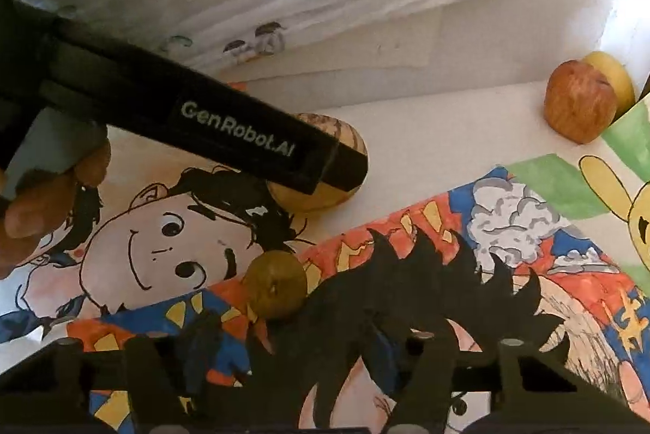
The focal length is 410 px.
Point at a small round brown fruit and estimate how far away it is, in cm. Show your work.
Location: (277, 285)
Endpoints: (266, 252), (285, 317)
Apparent span = sqrt((285 - 266)^2 + (317 - 252)^2) = 68 px
Actual span: about 2.9 cm
Depth = focal length * actual span / apparent span = 410 * 2.9 / 68 = 17.5 cm
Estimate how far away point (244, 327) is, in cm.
17.3
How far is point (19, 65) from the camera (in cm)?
7.9
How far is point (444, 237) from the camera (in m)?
0.203
